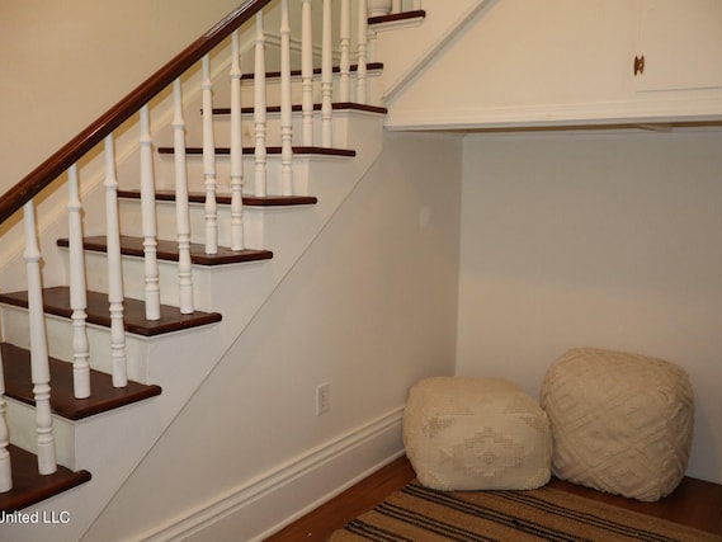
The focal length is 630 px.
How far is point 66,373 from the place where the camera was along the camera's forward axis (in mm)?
2052

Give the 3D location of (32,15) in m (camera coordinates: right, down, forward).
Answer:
(-1.25, -0.97, 2.39)

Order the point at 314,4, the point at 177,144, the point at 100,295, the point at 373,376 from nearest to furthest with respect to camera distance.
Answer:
the point at 177,144 < the point at 100,295 < the point at 373,376 < the point at 314,4

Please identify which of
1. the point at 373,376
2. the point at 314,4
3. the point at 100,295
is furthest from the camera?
the point at 314,4

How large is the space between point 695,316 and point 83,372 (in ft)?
8.38

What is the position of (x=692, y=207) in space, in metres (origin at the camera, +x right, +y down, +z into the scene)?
(1.50, -0.29, 2.83)

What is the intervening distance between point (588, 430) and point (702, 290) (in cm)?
83

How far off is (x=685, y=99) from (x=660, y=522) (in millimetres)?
1646

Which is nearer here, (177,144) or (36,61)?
(177,144)

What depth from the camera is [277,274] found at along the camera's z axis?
90.2 inches

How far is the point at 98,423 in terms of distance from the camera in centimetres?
179

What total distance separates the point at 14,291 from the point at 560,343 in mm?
2526

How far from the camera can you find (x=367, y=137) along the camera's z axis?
8.66ft

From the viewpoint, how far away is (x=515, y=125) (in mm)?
2418

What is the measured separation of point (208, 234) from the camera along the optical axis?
6.80 feet

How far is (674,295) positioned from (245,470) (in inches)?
81.1

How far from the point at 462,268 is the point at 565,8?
157 cm

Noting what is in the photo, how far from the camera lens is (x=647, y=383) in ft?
8.57

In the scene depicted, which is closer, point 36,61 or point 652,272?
point 36,61

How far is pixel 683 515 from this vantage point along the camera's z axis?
2586 millimetres

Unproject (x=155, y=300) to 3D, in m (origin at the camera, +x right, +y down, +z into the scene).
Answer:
(-0.64, 0.09, 1.95)

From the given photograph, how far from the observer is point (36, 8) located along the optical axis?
2.40m

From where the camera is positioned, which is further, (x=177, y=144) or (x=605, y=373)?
(x=605, y=373)
